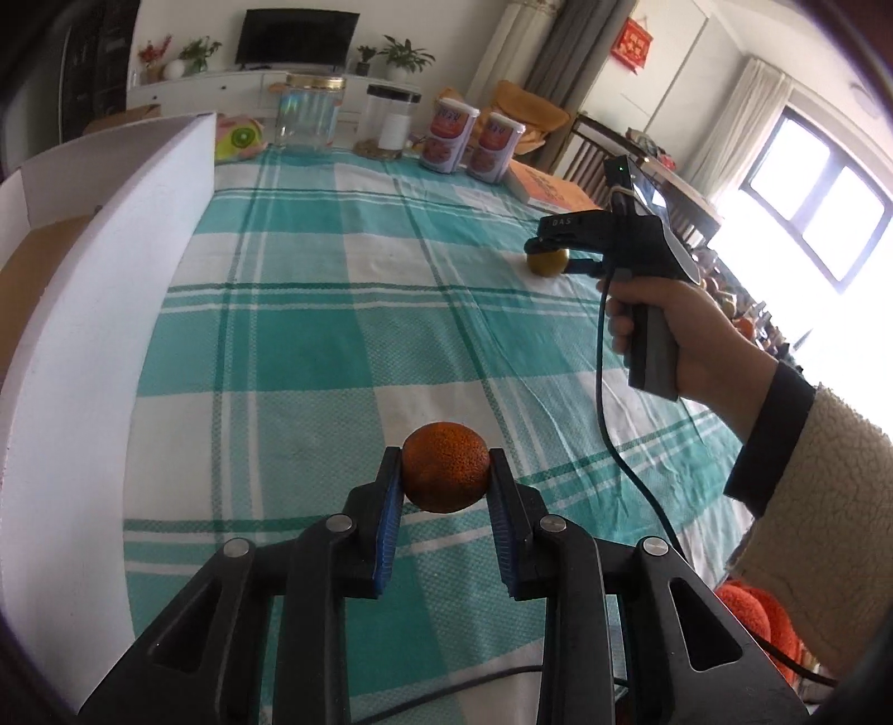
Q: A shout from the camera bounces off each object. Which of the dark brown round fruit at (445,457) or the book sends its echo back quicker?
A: The dark brown round fruit
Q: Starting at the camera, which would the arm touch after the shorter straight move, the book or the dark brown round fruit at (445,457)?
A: The dark brown round fruit
